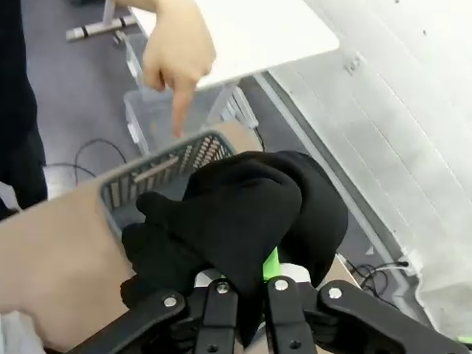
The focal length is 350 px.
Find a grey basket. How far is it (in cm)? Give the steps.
Pixel: (161, 173)
Edges: (107, 211), (226, 139)
Apparent size = √((226 − 107)² + (211 − 139)²) = 139 px
Actual size ≈ 22.8 cm
Depth = focal length × actual size / apparent size = 350 × 22.8 / 139 = 57.4 cm
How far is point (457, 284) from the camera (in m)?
1.45
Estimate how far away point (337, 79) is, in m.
1.71
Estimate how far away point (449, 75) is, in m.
1.24
